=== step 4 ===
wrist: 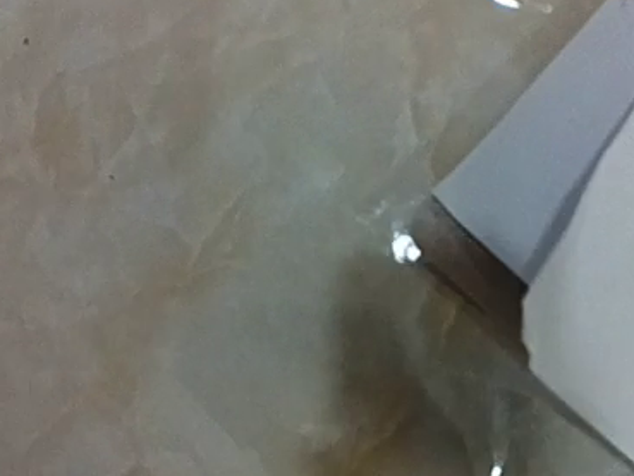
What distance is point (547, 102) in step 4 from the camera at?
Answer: 11.2cm from the camera.
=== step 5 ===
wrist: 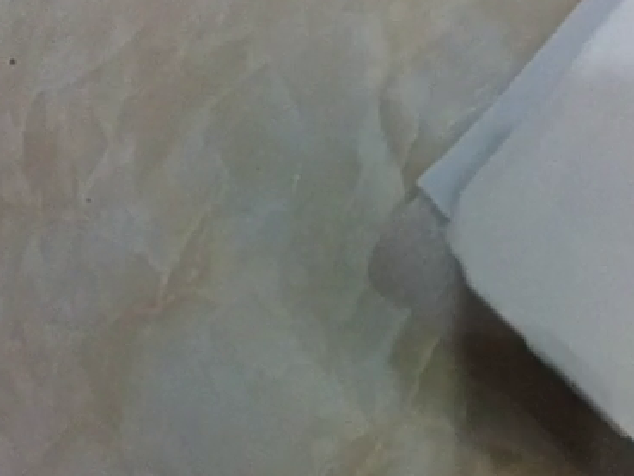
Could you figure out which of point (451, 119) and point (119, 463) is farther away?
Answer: Point (119, 463), by depth.
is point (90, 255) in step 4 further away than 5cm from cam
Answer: yes
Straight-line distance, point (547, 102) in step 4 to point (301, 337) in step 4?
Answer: approx 7.0cm
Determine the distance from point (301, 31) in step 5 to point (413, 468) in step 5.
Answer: Best guess: 8.2cm.
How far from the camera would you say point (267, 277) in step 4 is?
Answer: Roughly 12.0cm from the viewpoint.
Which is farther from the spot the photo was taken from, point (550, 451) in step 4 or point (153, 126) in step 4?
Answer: Point (153, 126) in step 4, I'd say.
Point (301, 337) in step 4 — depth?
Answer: That's 11.8cm.
